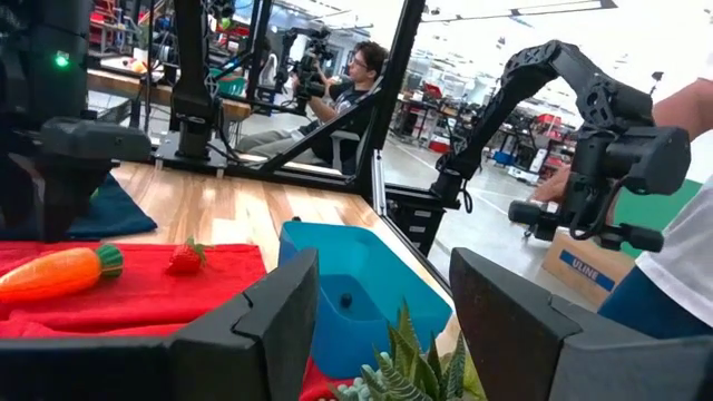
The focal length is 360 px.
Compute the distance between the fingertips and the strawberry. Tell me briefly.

Distance from the fingertips to the strawberry: 34.8 centimeters.

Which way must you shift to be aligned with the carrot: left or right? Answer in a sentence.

To center on the carrot, the arm must translate left.

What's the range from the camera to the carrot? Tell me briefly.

The carrot appears at a camera distance of 30.9 centimeters.

